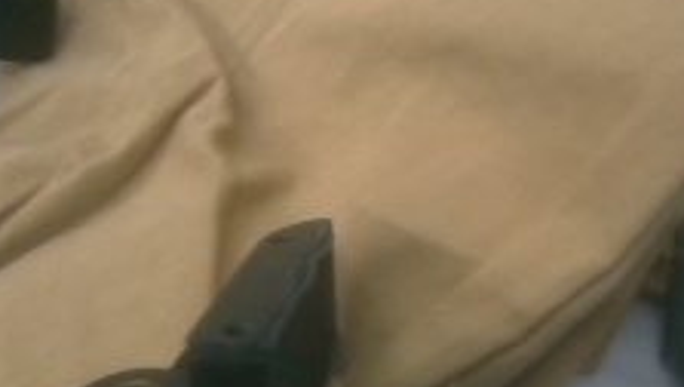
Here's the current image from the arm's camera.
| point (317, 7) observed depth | 139 mm |
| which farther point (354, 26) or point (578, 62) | point (354, 26) |
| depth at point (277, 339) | 72 mm |
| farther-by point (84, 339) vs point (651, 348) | 32 mm |
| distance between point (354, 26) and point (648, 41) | 56 mm |
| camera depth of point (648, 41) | 90 mm |
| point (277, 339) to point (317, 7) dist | 85 mm |
